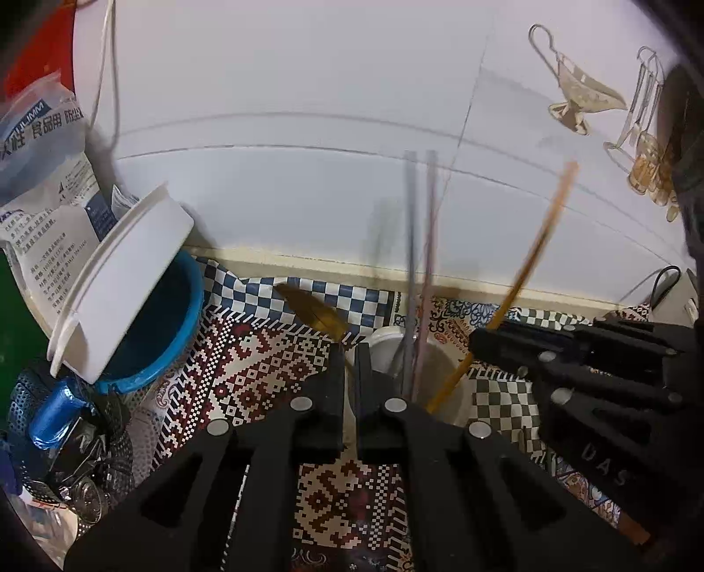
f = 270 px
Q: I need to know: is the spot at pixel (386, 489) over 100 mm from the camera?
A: yes
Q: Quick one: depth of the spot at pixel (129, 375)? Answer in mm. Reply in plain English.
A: About 169 mm.
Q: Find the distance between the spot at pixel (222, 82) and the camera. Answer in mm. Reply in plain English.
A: Approximately 157 mm.
